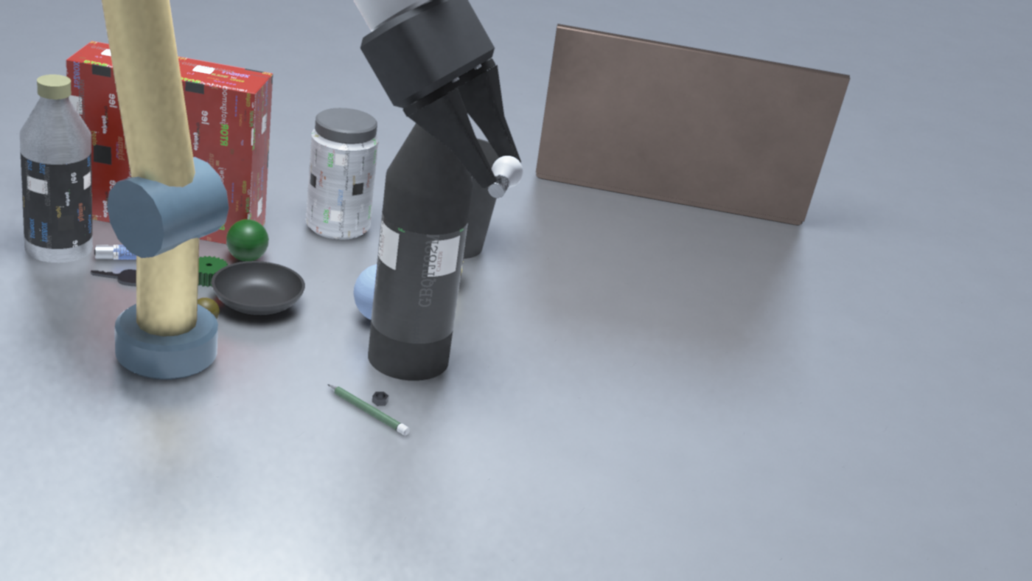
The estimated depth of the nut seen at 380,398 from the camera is 1.17 m.
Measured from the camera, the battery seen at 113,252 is 1.32 m away.
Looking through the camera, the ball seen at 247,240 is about 1.33 m away.
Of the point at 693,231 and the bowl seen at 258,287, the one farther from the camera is the point at 693,231.
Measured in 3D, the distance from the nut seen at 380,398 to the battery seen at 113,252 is 0.34 m.
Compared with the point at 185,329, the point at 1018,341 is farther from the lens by 0.28 m.
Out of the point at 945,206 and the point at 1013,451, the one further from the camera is the point at 945,206.
